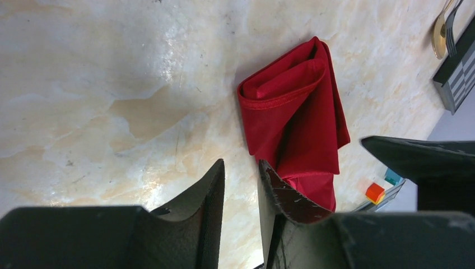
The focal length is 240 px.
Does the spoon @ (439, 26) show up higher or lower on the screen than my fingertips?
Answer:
higher
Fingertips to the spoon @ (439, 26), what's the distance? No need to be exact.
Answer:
34 centimetres
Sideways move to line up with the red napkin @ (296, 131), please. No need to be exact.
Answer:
right by 4 centimetres
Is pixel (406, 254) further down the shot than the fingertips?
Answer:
yes
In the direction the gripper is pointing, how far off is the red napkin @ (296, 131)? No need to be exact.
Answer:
3 centimetres
